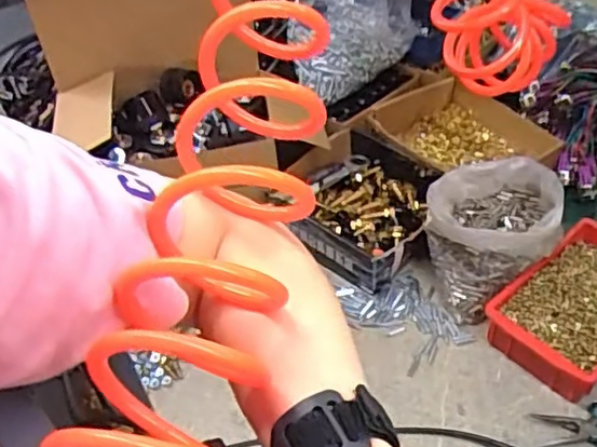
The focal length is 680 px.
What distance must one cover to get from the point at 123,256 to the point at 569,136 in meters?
0.75

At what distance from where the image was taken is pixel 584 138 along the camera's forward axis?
0.91 metres

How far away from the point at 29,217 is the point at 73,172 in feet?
0.12

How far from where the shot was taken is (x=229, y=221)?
36.4 centimetres

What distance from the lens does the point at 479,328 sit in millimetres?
750

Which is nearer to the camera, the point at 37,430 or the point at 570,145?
the point at 37,430

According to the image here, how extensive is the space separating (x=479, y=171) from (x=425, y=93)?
11.41 inches

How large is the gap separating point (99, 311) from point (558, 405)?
21.19 inches

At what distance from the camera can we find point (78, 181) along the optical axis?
30.2 cm

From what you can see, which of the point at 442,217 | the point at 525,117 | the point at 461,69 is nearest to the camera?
the point at 461,69

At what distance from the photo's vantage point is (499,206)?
0.77 meters

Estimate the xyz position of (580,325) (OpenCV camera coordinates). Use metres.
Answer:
(0.292, 0.105, 0.677)

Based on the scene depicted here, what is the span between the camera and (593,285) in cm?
70.3

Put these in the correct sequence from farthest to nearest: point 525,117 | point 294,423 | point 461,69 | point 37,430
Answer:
point 525,117
point 461,69
point 37,430
point 294,423

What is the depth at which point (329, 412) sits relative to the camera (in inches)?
10.94

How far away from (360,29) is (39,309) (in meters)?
0.72

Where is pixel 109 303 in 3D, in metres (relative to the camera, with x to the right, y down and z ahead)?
(-0.081, 0.035, 0.299)

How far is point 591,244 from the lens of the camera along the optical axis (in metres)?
0.77

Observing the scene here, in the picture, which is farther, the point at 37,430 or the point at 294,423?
the point at 37,430

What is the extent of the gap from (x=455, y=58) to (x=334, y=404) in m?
0.37

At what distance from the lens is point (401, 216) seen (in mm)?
861

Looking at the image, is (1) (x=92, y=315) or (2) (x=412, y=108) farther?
(2) (x=412, y=108)

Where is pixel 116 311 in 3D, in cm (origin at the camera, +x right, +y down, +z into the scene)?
(-8.0, 3.9, 30.4)
